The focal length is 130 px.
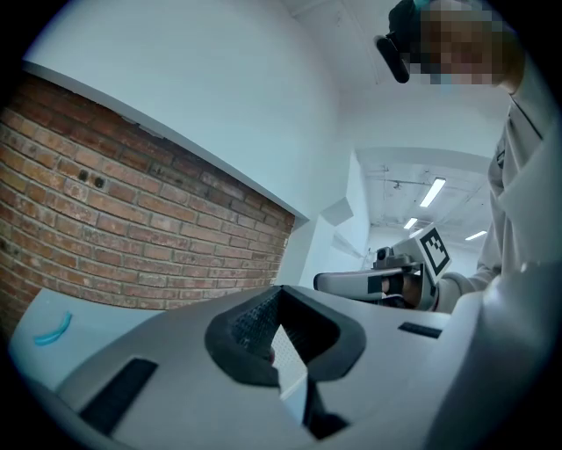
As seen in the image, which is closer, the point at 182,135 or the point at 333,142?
the point at 182,135

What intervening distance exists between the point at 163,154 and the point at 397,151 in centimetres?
150.4

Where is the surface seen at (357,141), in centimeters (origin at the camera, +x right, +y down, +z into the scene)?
(69.8, -72.3, 99.7)

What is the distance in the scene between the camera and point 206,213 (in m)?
0.535

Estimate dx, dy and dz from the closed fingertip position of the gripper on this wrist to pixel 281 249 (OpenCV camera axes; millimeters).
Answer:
(-2, 150, 861)

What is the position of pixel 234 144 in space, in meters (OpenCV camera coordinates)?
(-0.170, -0.288, 0.440)

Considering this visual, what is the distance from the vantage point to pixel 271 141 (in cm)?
56.9

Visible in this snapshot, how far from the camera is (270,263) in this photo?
0.903 m

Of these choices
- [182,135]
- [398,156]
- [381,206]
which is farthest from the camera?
[381,206]

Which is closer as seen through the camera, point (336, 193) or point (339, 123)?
point (336, 193)

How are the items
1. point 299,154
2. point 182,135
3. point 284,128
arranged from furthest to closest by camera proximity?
point 299,154 > point 284,128 > point 182,135

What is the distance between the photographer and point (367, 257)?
5.596 meters

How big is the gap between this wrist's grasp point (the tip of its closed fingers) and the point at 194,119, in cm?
50.7

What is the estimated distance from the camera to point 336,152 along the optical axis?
0.943 metres

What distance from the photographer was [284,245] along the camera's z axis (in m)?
0.995

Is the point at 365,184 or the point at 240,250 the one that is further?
the point at 365,184

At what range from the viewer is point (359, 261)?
5158mm

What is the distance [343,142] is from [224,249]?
1.163 metres

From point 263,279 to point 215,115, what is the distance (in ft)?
3.021

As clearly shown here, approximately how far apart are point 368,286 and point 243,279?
741mm

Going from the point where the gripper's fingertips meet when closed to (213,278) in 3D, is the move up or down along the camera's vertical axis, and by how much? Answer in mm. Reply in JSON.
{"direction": "down", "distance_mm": 228}

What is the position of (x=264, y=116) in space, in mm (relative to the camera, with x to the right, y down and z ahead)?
(-72, -479, 509)

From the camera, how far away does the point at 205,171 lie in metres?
0.497

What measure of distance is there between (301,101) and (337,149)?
1.517 ft

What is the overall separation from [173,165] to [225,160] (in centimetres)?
21.0

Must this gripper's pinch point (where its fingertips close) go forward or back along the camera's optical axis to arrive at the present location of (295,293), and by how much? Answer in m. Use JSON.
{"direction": "back", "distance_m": 0.018}

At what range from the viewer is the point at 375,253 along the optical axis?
5.415 metres
